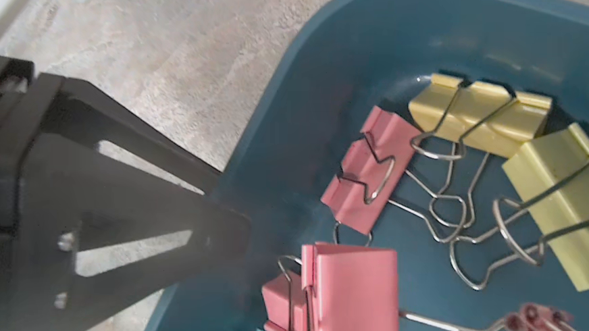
1. is the pink clip @ (378, 155) left or right of the yellow clip @ (468, 102) in this picture?
left
2. Does the pink clip @ (378, 155) measure more than 37 millimeters in width?
No
3. Looking from the pink clip @ (378, 155) in the image, is the yellow clip @ (468, 102) up or down?
up
4. Is the width of the yellow clip @ (468, 102) over 14 millimeters?
Yes
